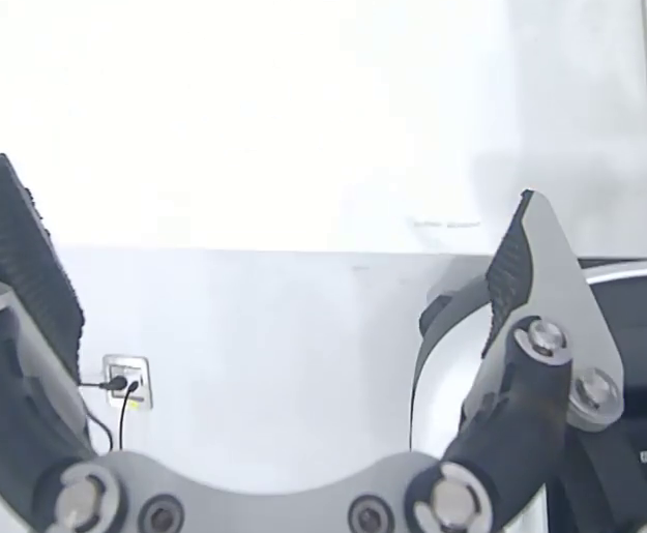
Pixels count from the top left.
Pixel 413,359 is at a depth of 97.0 centimeters.
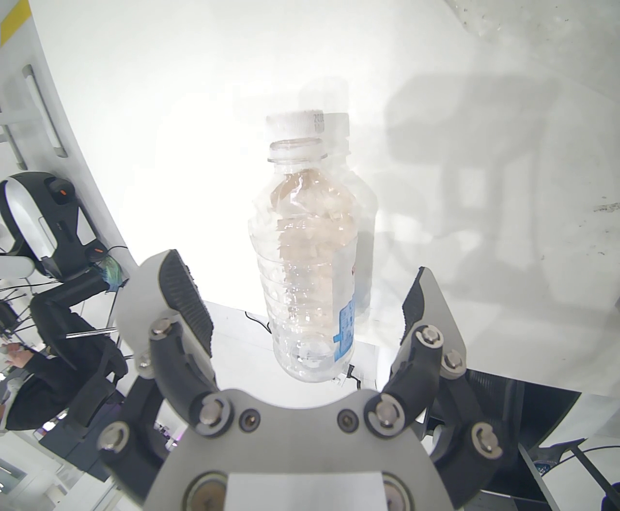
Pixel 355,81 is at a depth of 12.0 centimeters.
